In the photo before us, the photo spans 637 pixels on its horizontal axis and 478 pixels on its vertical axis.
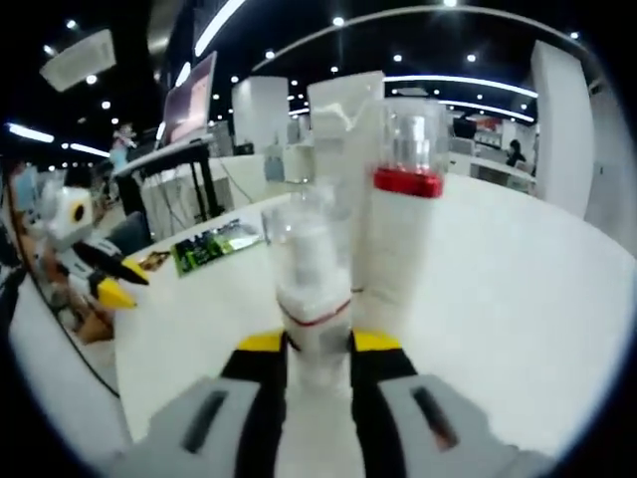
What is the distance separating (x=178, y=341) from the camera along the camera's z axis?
6.04 inches

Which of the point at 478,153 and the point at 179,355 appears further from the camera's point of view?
the point at 478,153

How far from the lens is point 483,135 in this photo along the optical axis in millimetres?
2951

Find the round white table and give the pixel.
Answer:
[498, 299]

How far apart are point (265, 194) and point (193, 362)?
207.6cm

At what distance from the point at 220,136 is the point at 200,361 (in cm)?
472.0

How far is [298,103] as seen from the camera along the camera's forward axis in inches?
176.65

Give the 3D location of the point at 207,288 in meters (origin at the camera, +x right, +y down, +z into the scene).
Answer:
(-0.139, 0.064, 0.228)

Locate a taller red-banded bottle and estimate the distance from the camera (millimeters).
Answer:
(403,234), 103 millimeters

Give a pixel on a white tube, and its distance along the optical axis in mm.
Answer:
(333, 129), 120 mm

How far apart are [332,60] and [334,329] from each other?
4793 millimetres

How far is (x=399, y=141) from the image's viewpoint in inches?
3.64

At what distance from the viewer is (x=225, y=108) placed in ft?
12.30

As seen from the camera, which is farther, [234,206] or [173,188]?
[234,206]

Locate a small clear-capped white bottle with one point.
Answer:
(310, 299)

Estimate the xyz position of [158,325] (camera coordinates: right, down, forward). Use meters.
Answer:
(-0.179, 0.098, 0.166)

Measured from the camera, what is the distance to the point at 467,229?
0.32 meters

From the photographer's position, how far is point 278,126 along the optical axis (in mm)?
3787

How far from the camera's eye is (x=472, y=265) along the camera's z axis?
23.0cm

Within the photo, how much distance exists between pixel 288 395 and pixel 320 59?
4.74 metres

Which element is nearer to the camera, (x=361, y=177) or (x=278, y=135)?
(x=361, y=177)
